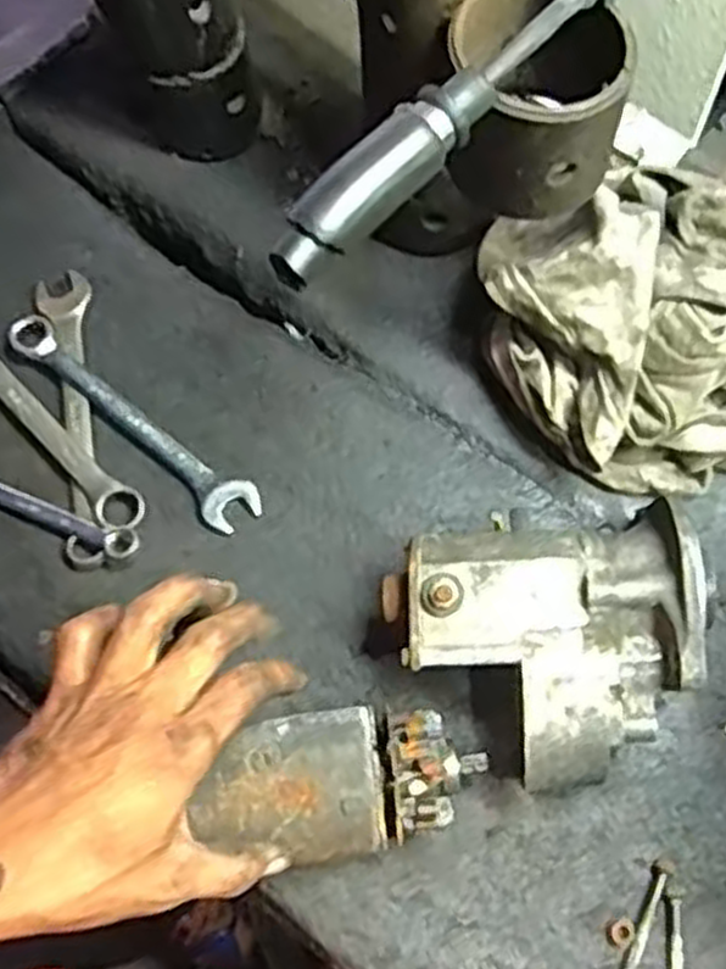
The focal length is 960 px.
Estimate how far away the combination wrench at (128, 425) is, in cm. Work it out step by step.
Edge pixels: (10, 326), (253, 518)
Actual size across the line of sight ≈ 19.7 cm
Size in pixels = √((253 − 10)² + (518 − 326)²) = 310 px
Distance = focal length × actual size / size in pixels = 960 × 19.7 / 310 = 61.0 cm
